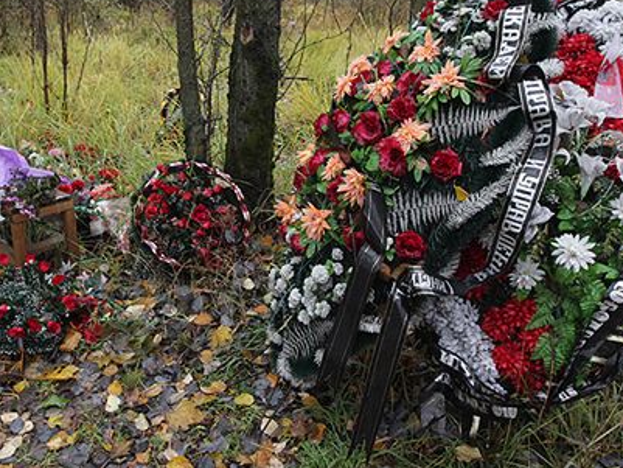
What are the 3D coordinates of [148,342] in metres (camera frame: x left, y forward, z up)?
(0.76, 2.82, -0.50)

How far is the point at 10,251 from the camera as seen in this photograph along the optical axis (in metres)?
3.01

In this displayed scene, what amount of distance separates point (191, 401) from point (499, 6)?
1.93m

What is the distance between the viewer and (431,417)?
2365 mm

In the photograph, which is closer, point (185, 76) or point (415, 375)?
point (415, 375)

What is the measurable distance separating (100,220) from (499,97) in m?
2.41

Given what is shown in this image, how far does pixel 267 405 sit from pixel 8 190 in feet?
5.46

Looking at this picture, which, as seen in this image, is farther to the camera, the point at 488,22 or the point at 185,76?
the point at 185,76

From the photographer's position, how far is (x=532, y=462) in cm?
226

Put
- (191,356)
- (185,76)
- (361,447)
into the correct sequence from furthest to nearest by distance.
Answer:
(185,76), (191,356), (361,447)

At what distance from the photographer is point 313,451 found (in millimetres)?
2291

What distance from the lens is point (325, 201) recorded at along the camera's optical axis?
2.33m

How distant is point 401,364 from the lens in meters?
2.48

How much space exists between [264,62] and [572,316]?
1948mm

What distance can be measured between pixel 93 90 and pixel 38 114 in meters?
0.77

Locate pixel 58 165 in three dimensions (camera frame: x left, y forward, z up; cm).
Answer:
(178, 420, 48)

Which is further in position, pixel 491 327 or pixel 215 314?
pixel 215 314

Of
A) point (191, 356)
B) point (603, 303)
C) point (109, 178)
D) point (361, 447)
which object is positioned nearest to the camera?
point (603, 303)

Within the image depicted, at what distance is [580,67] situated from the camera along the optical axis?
2.16 meters

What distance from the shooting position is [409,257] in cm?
204

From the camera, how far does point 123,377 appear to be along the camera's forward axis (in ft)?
8.63

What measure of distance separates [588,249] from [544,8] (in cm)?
82

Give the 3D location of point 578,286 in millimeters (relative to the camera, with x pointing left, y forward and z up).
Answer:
(-838, 1954, -164)
